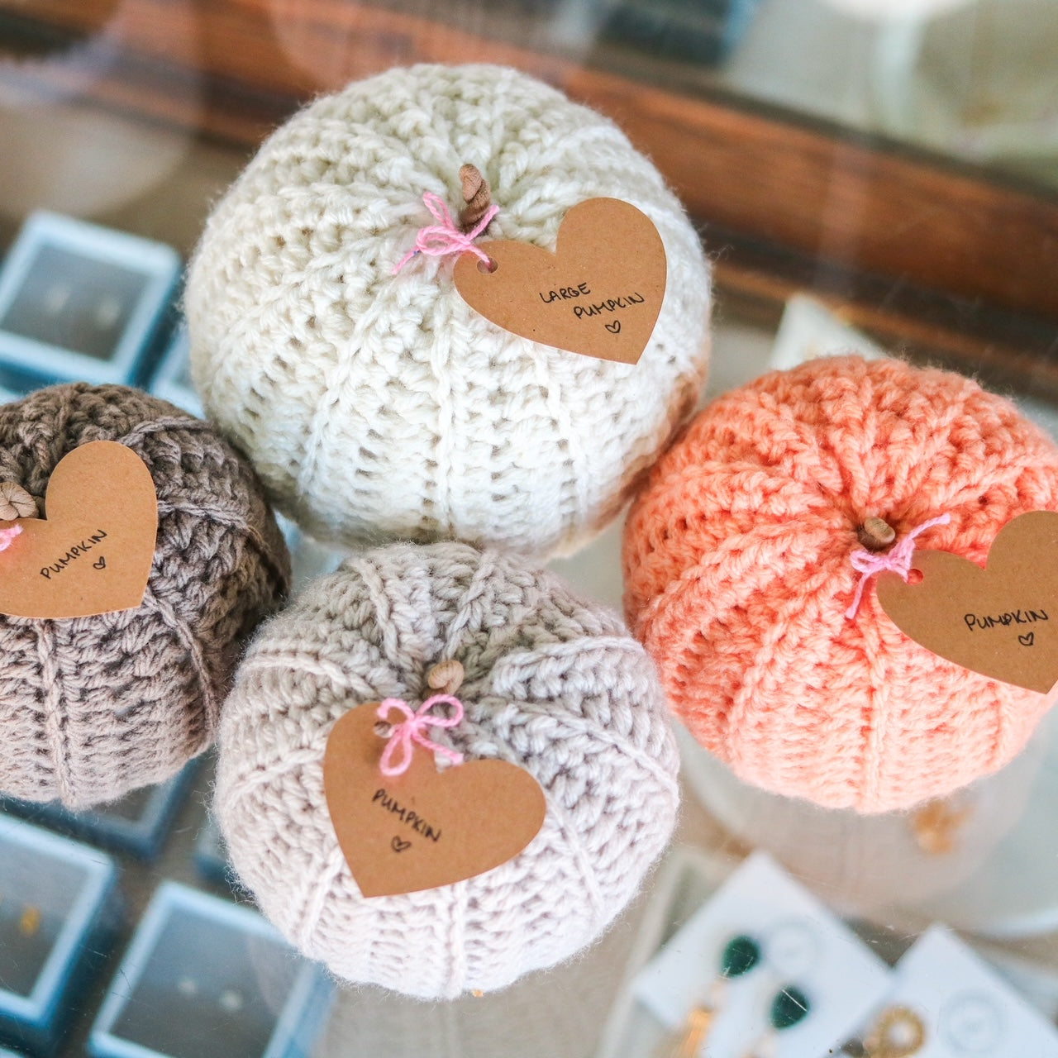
Query: What is the depth value of the point at column 94, row 589?
Result: 0.434 m
Query: what depth is the pink yarn tie located at column 888, row 559 at
Result: 0.441 m
Query: Compute the depth of the point at column 710, row 486 in camera coordinates.
Result: 0.464 m
Query: depth from camera for the kraft paper heart tag located at column 423, row 812
Result: 0.415 m
Query: I need the actual distance from the pink yarn tie located at column 888, row 559 to the kraft paper heart tag located at column 423, row 812, not the on-screen one.
Result: 0.138 m
Query: I want to know how far the point at column 722, row 598 is from the camera.
Result: 0.459 m
